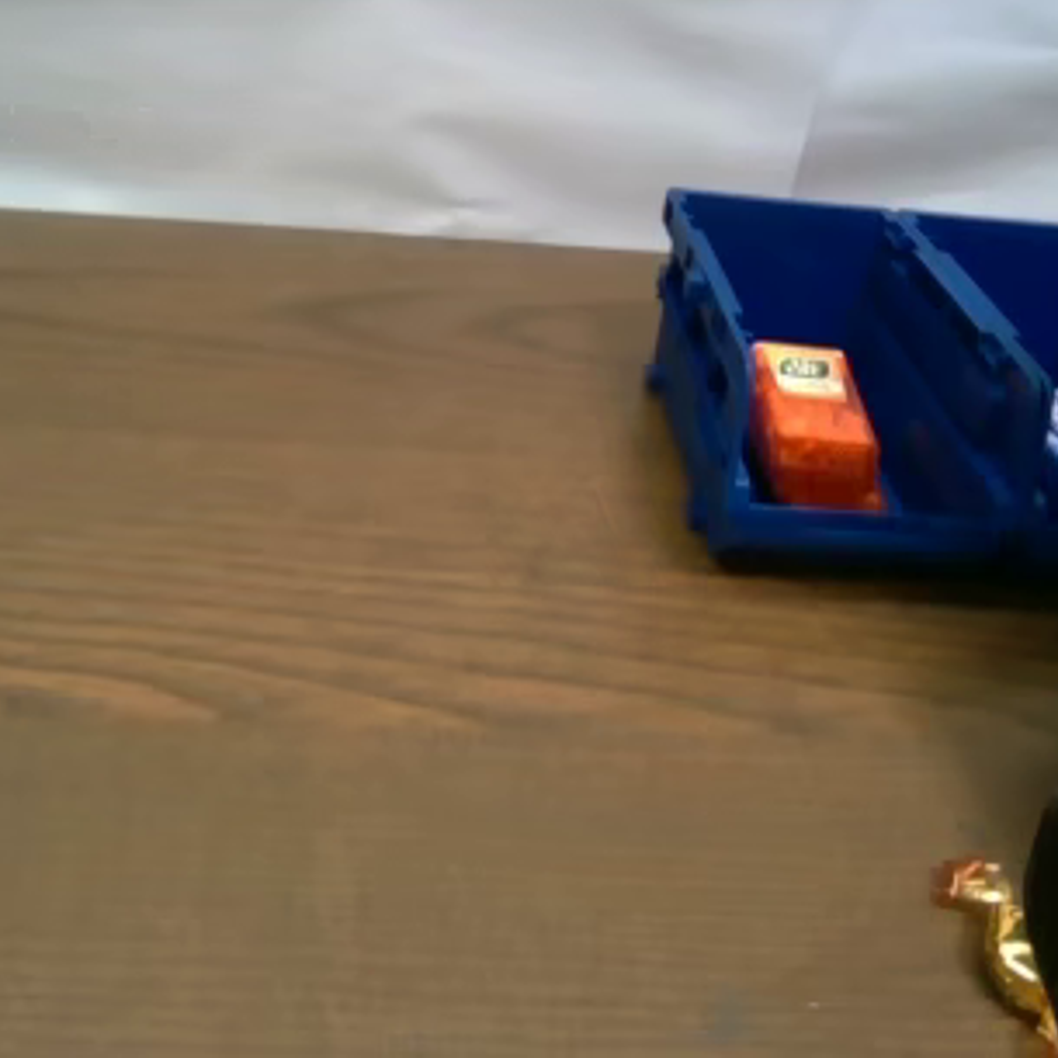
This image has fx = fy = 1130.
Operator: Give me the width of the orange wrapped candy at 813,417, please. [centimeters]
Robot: approx. 4.3 centimeters
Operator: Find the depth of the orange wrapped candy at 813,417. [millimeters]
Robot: approx. 398 millimeters
